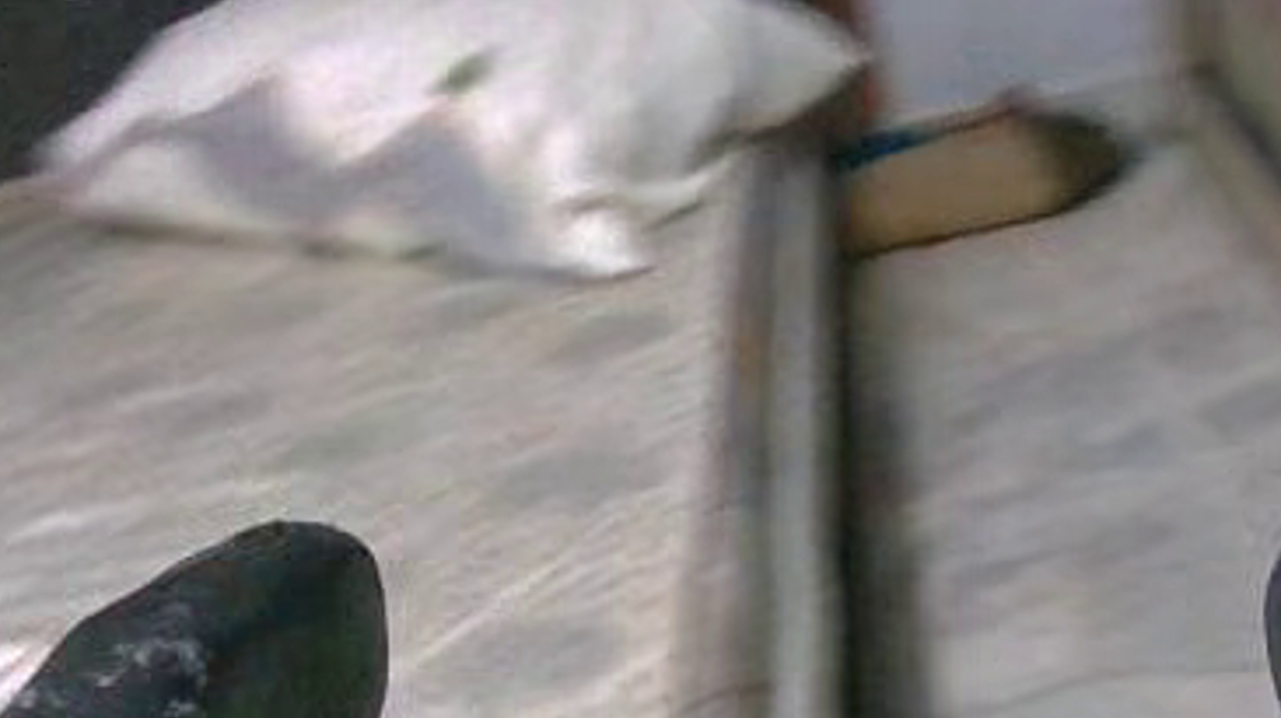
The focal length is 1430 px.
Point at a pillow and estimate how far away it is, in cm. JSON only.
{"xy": [502, 110], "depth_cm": 96.5}
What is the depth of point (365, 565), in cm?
10.3
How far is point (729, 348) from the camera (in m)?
0.83
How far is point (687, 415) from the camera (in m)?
0.78
